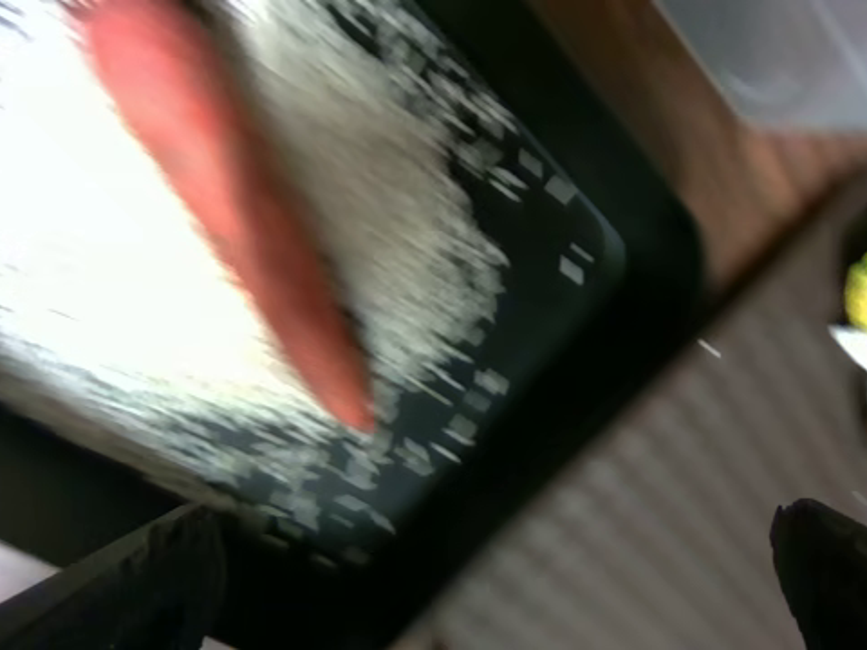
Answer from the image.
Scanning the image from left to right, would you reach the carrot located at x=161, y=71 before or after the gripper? Before.
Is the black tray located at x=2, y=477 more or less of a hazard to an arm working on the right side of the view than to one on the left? Less.
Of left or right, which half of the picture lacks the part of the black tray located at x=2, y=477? Right.
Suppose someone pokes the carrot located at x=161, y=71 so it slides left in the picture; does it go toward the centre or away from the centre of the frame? Away from the centre.
